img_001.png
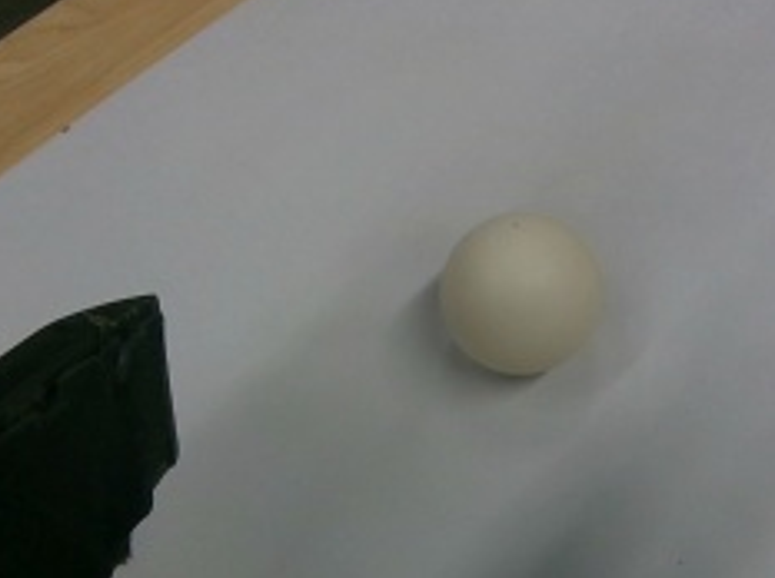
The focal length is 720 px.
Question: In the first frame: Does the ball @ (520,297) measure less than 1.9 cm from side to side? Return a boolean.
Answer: False

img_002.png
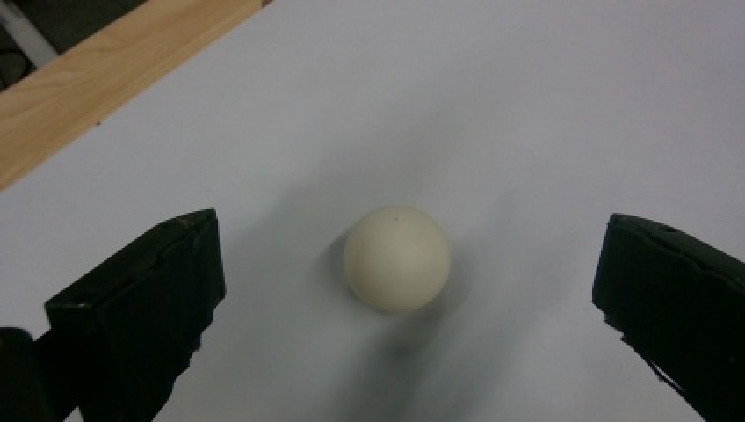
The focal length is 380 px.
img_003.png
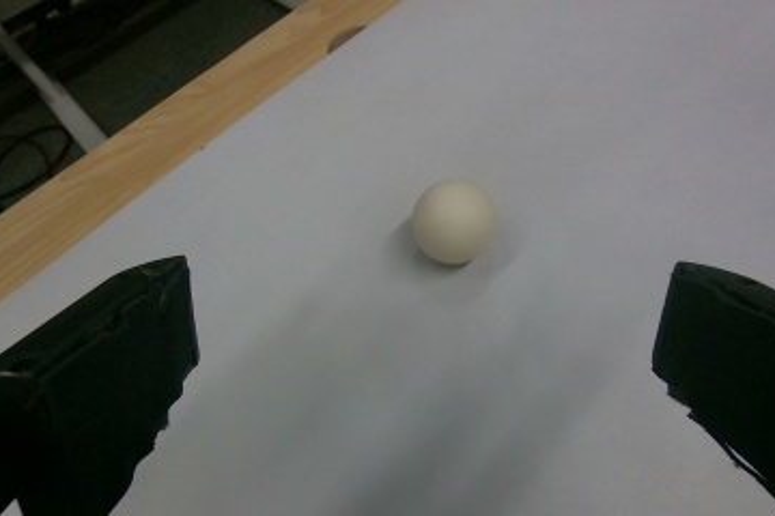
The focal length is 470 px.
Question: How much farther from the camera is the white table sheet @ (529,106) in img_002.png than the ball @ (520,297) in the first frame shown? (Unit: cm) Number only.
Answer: 3

